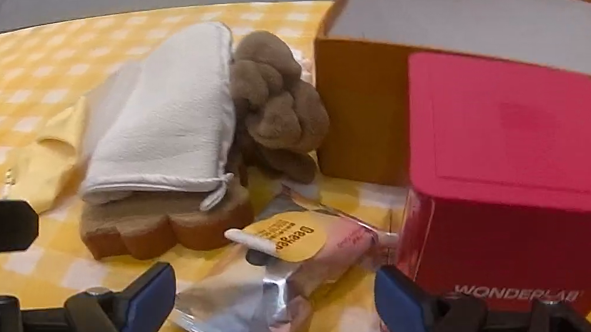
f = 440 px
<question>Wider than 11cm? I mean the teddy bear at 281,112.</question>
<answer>No.</answer>
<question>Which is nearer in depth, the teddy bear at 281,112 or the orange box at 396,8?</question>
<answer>The teddy bear.</answer>
